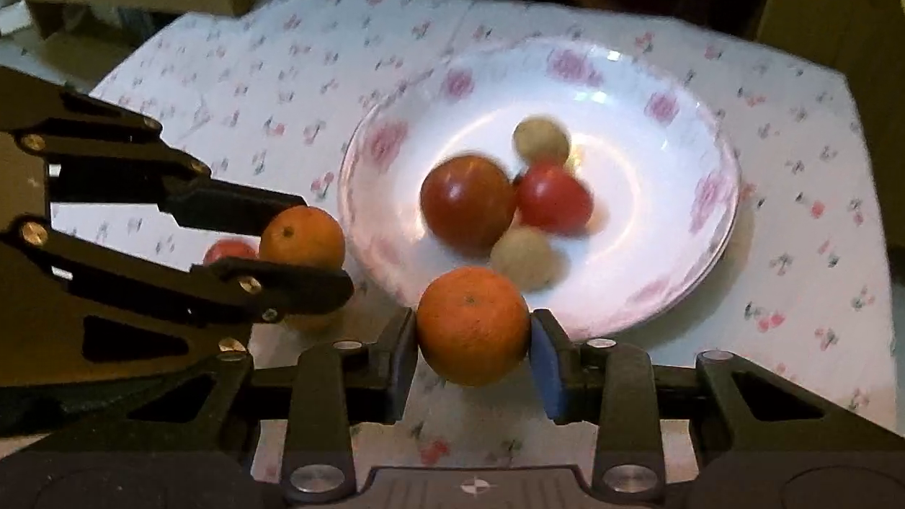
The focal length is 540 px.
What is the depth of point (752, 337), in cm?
20.3
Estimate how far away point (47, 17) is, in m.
0.715
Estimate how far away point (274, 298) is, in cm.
14.5
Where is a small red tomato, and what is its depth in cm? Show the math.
Location: (555, 202)
Edge pixels: (518, 186), (591, 211)
Span in the image = √((591 - 518)² + (211 - 186)²) = 77 px
True span ≈ 3.4 cm
Depth = focal length · true span / span in the image = 540 · 3.4 / 77 = 23.8 cm
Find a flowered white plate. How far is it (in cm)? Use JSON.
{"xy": [656, 161], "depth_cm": 25.8}
